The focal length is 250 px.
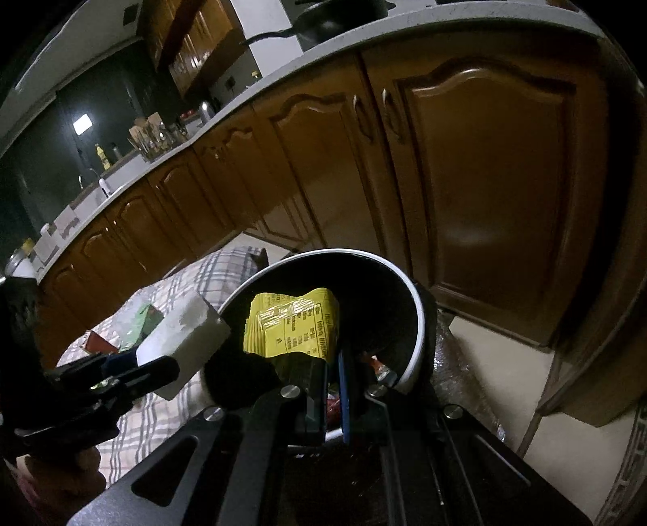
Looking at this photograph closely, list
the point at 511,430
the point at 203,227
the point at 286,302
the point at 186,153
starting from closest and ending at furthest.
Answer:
the point at 286,302 < the point at 511,430 < the point at 186,153 < the point at 203,227

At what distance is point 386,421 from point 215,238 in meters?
1.683

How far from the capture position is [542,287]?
0.419m

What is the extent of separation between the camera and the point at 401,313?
0.223 metres

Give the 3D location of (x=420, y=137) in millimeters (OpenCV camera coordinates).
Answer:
(182, -283, 423)

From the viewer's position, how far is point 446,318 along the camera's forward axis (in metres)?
0.705

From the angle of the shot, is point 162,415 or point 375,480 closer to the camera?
point 375,480

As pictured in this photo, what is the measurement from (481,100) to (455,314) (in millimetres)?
600

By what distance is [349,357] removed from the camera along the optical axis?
102mm

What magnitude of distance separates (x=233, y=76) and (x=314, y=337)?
2.030m

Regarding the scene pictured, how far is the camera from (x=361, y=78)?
386 millimetres

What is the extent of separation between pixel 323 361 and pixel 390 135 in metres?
0.510

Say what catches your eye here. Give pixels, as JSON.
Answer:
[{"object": "bin", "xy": [417, 324]}]

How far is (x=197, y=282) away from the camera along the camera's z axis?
351 mm

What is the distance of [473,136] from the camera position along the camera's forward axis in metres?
0.345

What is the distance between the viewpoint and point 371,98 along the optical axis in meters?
0.415

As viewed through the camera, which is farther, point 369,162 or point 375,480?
point 369,162

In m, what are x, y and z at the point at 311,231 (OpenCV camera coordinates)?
(-0.066, -0.185, 0.961)
